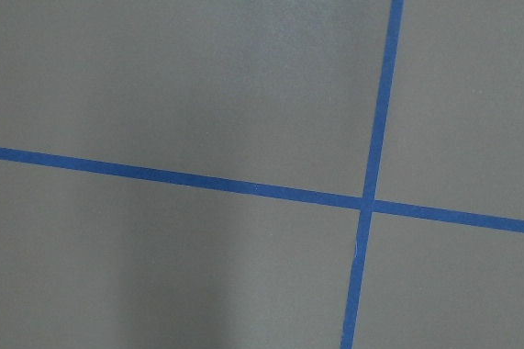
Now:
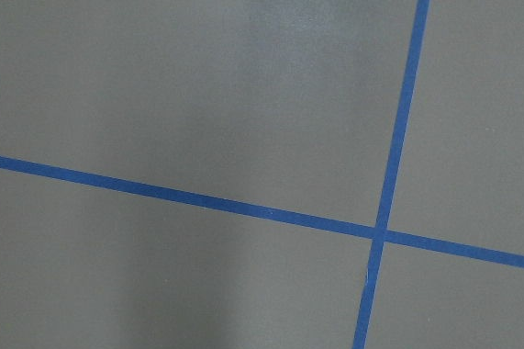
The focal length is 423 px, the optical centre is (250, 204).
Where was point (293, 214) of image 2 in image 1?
[279, 188]
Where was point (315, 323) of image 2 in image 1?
[306, 297]
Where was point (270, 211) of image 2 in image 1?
[255, 187]
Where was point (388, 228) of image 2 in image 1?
[376, 198]
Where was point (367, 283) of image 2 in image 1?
[357, 254]
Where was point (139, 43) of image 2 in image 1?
[113, 20]
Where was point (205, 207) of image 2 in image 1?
[189, 185]
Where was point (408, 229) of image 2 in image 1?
[397, 197]
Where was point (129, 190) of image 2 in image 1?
[112, 172]
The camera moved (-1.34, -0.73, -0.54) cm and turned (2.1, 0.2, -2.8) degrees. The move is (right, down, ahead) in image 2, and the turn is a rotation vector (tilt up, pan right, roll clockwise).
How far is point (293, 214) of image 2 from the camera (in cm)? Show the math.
Match in image 1: (279, 188)
Lens distortion: small
Without the rotation = (279, 188) rotated by (-2.1, -0.2, 2.8) degrees = (278, 205)
Disparity in x = 278 - 293 = -15 px
Pixels from centre = 278 - 250 = 28 px
Depth = (focal length * move right - pixels from centre * move ahead) / disparity = (423 * (-1.34) - 28 * (-0.54)) / (-15) = (-566.82 - (-15.12)) / (-15) = -551.7 / (-15) = 36.8 cm
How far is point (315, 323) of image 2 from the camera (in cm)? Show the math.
Match in image 1: (306, 297)
Lens distortion: small
Without the rotation = (306, 297) rotated by (-2.1, -0.2, 2.8) degrees = (300, 316)
Disparity in x = 300 - 315 = -15 px
Pixels from centre = 300 - 250 = 50 px
Depth = (focal length * move right - pixels from centre * move ahead) / disparity = (423 * (-1.34) - 50 * (-0.54)) / (-15) = (-566.82 - (-27)) / (-15) = -539.82 / (-15) = 36.0 cm
